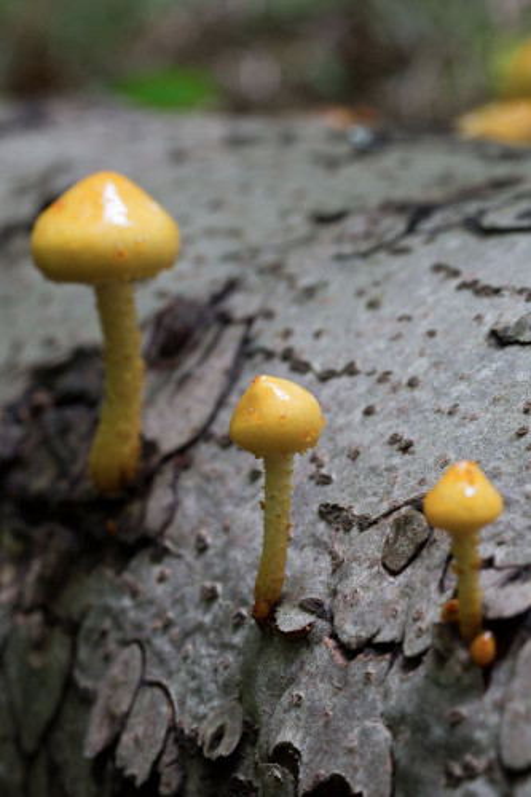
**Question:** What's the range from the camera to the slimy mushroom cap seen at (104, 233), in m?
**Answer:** 0.151 metres

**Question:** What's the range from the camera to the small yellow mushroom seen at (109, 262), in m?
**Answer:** 0.151 metres

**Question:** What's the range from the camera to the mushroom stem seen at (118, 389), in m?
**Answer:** 0.172 metres

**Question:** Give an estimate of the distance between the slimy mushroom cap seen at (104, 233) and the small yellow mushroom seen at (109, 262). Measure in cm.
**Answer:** 0.4 centimetres

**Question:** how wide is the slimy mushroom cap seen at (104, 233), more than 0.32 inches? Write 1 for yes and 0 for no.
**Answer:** 1

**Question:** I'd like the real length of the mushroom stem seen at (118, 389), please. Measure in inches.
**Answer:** 1.2 inches

